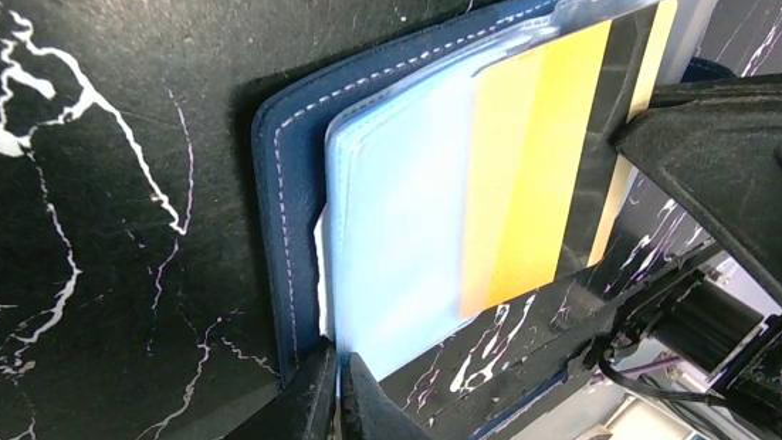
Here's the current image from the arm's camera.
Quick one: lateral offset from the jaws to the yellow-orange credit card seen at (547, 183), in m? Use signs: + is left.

-0.055

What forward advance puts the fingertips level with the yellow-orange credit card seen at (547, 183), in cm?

3.3

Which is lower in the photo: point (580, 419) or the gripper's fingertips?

point (580, 419)

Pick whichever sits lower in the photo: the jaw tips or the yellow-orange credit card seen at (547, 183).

the jaw tips

